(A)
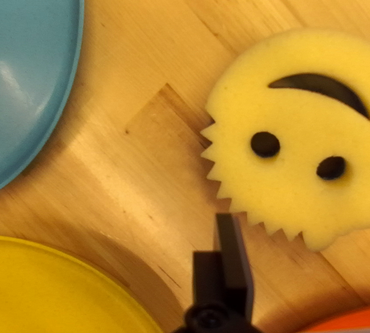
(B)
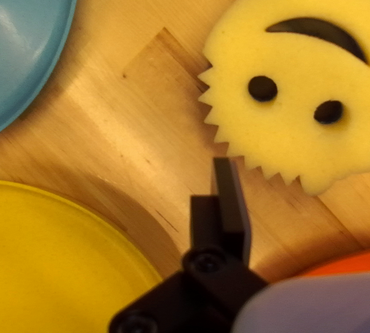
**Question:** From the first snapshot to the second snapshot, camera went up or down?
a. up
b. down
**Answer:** b. down

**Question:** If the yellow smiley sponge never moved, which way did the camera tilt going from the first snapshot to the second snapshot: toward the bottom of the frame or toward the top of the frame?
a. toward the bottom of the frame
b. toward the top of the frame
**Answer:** a. toward the bottom of the frame

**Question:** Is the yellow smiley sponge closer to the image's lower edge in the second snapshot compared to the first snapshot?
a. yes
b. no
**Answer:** b. no

